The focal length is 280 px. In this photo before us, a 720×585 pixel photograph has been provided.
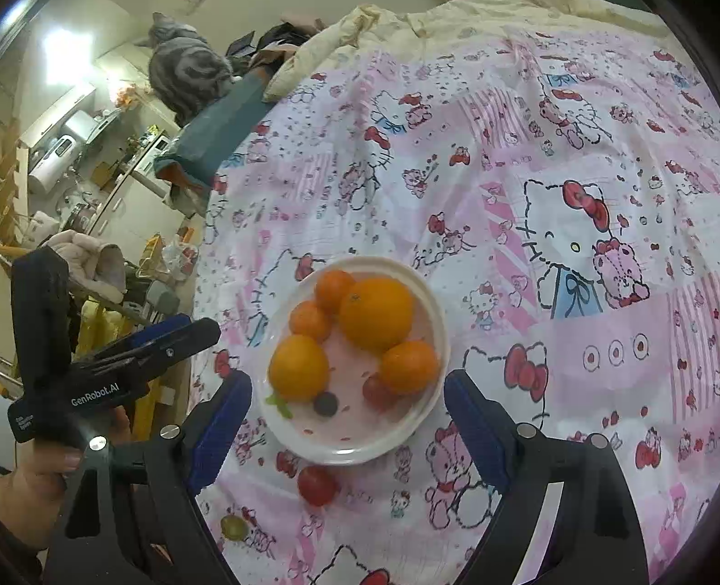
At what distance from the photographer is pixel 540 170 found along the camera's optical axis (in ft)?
0.733

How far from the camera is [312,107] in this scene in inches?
19.15

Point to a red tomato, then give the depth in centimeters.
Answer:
(375,391), 21.2 centimeters

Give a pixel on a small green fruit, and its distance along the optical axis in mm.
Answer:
(233, 527), 195 mm

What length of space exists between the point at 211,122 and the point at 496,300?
1.971ft

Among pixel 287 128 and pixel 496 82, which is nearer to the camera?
pixel 496 82

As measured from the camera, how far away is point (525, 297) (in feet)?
0.625

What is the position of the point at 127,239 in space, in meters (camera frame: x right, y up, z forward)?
(-1.931, 0.466, 1.752)

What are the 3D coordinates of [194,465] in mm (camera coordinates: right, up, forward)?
(-46, -48, 58)

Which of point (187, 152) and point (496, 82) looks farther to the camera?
point (187, 152)

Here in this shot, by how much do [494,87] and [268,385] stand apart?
1.527ft

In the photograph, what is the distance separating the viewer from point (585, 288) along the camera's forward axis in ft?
0.546

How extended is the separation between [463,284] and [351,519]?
22.4 cm

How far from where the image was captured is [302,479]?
0.670ft

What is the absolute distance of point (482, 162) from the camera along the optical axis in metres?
0.270

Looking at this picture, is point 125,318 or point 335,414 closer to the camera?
point 335,414

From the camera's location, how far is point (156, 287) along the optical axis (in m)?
1.614

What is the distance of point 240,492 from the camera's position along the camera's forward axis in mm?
230

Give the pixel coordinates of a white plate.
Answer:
(431, 309)

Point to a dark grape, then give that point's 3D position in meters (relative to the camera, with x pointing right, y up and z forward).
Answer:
[325,403], at (-0.031, -0.102, 0.244)

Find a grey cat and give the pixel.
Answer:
[188,75]

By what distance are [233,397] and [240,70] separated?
89.6 centimetres
